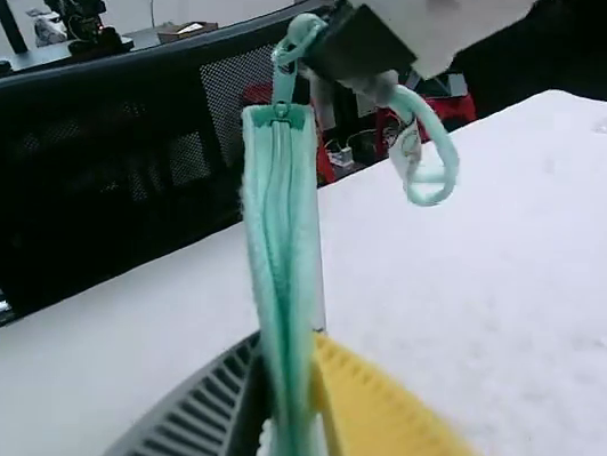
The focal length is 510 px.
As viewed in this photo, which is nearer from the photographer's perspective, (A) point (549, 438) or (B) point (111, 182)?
(A) point (549, 438)

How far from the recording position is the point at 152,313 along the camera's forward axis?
448 mm

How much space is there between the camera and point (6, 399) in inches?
15.41

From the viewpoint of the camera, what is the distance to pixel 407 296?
0.405m

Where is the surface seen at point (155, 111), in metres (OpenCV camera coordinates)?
(-0.161, -0.127, 0.570)

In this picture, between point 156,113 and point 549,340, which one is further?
point 156,113

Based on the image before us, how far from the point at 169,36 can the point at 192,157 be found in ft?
3.725

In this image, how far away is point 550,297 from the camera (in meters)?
0.372

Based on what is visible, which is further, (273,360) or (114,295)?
(114,295)

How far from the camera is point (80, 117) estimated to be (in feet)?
1.713

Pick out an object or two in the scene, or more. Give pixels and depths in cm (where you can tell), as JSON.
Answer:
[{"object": "zip slider", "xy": [283, 113]}, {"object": "pouch", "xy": [283, 297], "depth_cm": 15.1}, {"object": "black mesh chair", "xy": [123, 160]}]

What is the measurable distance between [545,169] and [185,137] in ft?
1.315

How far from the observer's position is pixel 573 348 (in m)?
0.331

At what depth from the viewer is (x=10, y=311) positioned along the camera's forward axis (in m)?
0.682

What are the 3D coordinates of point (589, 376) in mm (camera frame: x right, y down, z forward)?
(175, 91, 310)

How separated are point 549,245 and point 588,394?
15.5cm

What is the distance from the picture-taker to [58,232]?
0.608 m

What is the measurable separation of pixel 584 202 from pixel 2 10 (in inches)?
50.84
